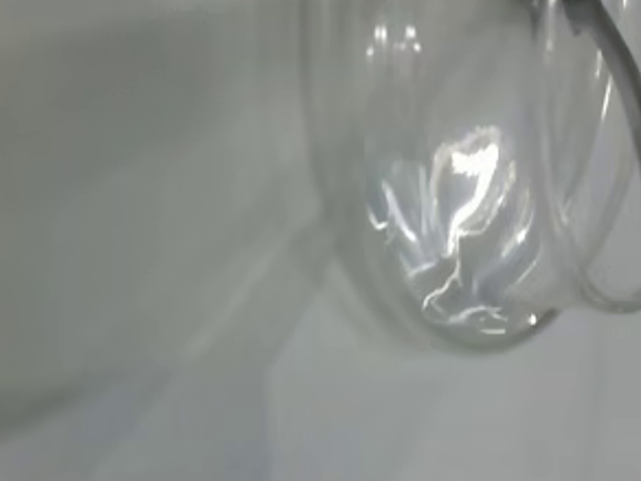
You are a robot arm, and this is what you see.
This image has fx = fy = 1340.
Between point <51, 106> and point <481, 315>, how much farther out is the latter, in inches? Roughly is fine. Write numbers in words.
Three inches.

Between point <95, 315> and point <473, 99>, how much farther out is the latter, in inches? Roughly is fine. Write numbers in words.
Two inches.

Please report the distance between the lens and point <279, 49>. Answer in inches. Roughly is fine. Write numbers in words.
Six inches.

Tell me how far into the scene point <321, 297> sits, measured from the camera. Answer in inches. Roughly is fine. Write numbers in words.
Six inches.

How far off is point <486, 440> from whoever took this picture, in inches? Roughly is fine. Write numbers in words.
Eight inches.

If you stretched a string from point <473, 99> straight to point <486, 440>, how long would it be, in inches? Roughly is fine. Write numbers in words.
Two inches.

Not the pixel distance, the real one: how far is point <51, 106> from point <481, 315>, in inches? Roughly is fine. Write numbers in words.
Four inches.

